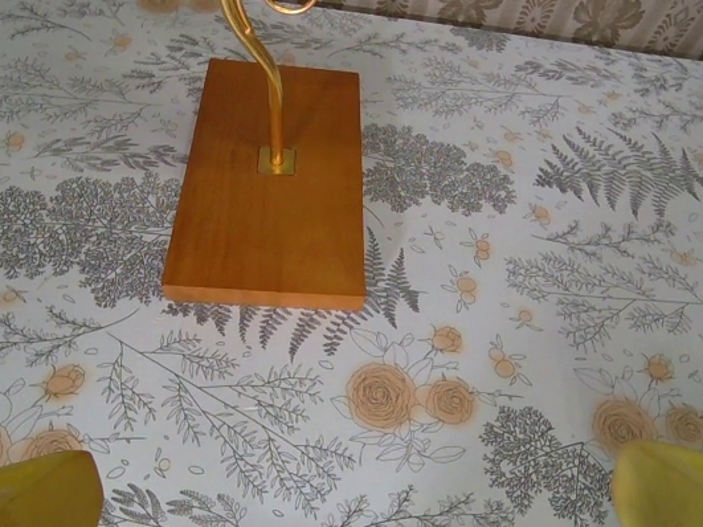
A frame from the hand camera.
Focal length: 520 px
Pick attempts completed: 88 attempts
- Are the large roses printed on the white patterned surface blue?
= No, the large printed roses are peach-orange.
- distance from the spot at pixel column 641, row 460 to the orange-brown board at pixel column 269, row 183 (millimeters)? A rough figure will do.
= 298
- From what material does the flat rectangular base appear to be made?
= Wood
- Depth comparison between the spot at pixel column 92, row 478 and the spot at pixel column 609, row 374: which is farther?
= spot at pixel column 609, row 374
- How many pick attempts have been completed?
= A total of 88 attempts have been completed.
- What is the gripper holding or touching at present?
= Nothing
